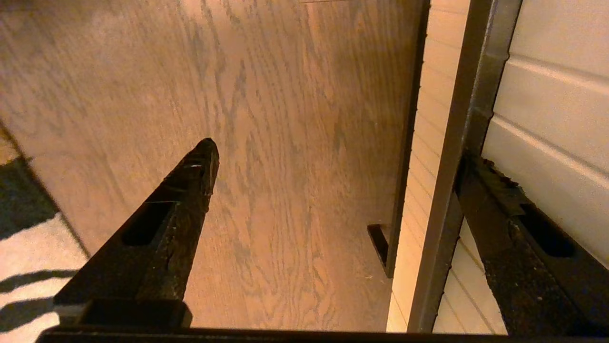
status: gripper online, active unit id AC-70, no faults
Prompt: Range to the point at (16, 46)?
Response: 31.2cm

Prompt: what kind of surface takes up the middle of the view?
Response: it's a brown wood-grain surface.

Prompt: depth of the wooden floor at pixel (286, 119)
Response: 39.0cm

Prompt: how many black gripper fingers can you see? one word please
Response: two

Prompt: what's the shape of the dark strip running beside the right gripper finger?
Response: it's long, straight and narrow.

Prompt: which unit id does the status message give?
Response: it's AC-70

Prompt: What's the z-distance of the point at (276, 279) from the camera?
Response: 54.7cm

